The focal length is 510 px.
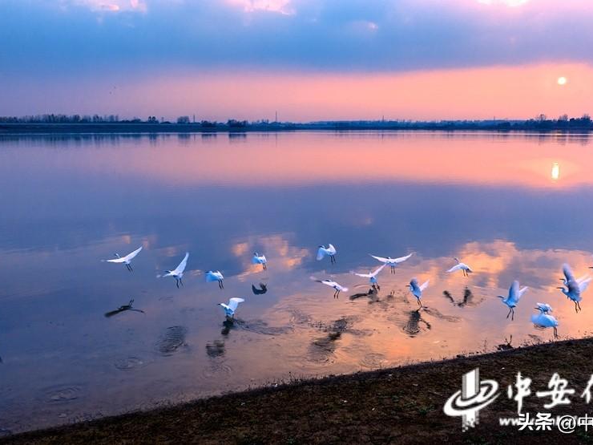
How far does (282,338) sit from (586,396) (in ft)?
17.0

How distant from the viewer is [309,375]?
8506 mm

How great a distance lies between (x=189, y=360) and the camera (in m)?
9.26

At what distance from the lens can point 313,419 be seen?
691 cm

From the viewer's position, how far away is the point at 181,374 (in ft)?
28.7

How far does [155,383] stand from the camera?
8.48 metres

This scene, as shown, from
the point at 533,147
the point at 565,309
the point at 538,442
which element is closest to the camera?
the point at 538,442

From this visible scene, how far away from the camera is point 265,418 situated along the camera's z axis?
23.0 ft

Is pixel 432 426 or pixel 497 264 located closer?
pixel 432 426

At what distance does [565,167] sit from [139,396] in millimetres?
43652

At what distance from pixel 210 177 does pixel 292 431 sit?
30178mm

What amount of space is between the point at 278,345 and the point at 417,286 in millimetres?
3394

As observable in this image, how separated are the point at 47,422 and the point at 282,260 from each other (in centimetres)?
847

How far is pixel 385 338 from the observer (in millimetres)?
9877

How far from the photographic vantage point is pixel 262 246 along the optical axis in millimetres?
16625

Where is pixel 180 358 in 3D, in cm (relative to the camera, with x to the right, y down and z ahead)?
(-211, 248, 931)

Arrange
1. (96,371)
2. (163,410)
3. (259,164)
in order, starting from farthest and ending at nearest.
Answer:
1. (259,164)
2. (96,371)
3. (163,410)

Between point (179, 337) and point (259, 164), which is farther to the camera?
point (259, 164)

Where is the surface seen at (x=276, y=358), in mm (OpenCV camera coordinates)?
(-368, 2455, 9177)

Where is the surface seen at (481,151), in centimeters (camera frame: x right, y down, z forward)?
(2252, -860, 6175)

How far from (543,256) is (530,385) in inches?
341

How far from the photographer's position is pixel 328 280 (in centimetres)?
1325
